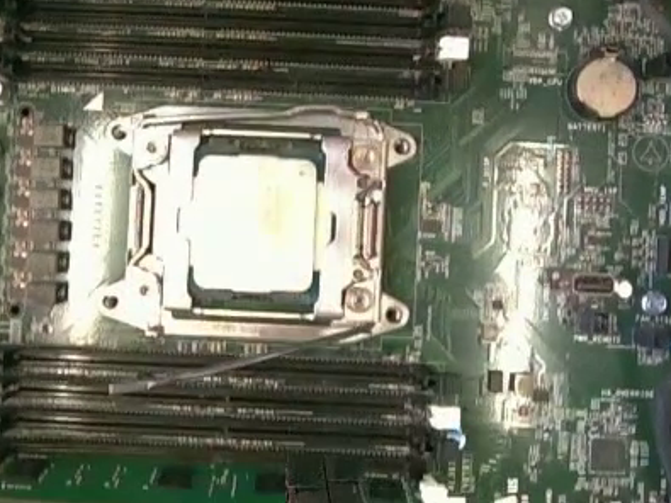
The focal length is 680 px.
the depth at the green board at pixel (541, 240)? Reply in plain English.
The green board at pixel (541, 240) sits about 23.2 centimetres away.
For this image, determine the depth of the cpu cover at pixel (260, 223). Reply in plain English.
That's 21.5 centimetres.
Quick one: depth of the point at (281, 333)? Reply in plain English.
Close to 22.2 centimetres.
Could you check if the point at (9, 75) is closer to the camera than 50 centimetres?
yes
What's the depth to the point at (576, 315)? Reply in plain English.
Maybe 23.3 centimetres.
